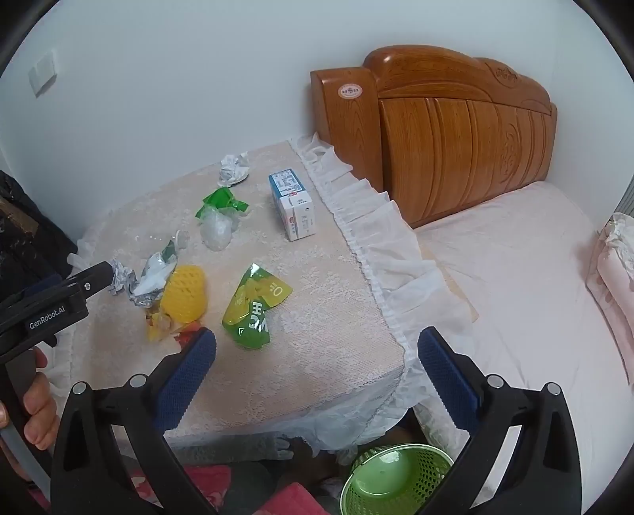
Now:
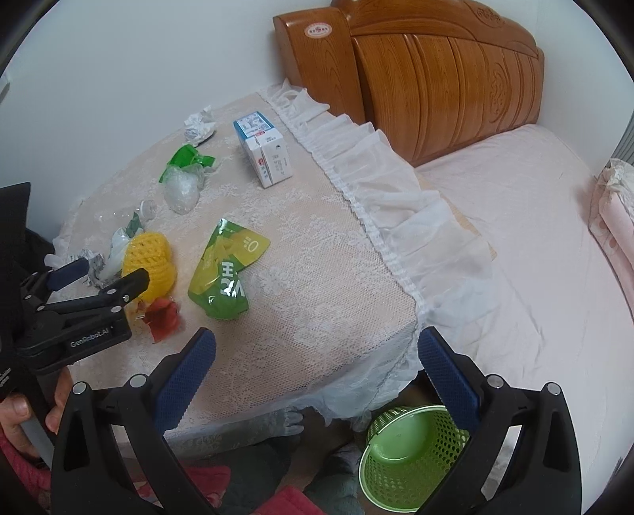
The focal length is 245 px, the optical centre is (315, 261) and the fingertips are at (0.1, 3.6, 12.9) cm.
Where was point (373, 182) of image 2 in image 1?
[383, 248]
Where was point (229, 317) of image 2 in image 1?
[254, 347]
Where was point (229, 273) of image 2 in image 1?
[257, 312]
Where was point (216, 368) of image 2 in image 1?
[236, 386]
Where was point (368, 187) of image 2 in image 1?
[378, 253]
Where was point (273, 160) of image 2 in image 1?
[301, 219]
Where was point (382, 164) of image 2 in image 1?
[392, 232]
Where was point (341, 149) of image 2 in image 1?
[359, 214]
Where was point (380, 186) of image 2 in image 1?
[388, 252]
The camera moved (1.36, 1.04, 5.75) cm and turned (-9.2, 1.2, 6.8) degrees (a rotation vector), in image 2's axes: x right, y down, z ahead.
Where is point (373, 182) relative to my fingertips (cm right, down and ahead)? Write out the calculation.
Match in image 1: (383, 248)
Lens distortion: too large to triangulate
Depth ~ 26.5 cm
Right of the camera ~ 6.7 cm
Down from the camera ~ -9.0 cm
Offset = (right, down, depth) - fingertips = (6.7, -9.0, 26.5) - (0.1, 3.6, 12.9) = (6.6, -12.6, 13.6) cm
Would the fingertips close on that exact spot? no
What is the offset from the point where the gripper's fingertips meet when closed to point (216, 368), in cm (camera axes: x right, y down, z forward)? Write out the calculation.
Match in image 1: (236, 386)
Lens distortion: too large to triangulate
Depth ~ 20.0 cm
Right of the camera ~ -9.3 cm
Down from the camera ~ 10.0 cm
Offset = (right, down, depth) - fingertips = (-9.3, 10.0, 20.0) - (0.1, 3.6, 12.9) = (-9.4, 6.4, 7.1) cm
Would the fingertips close on that exact spot? no
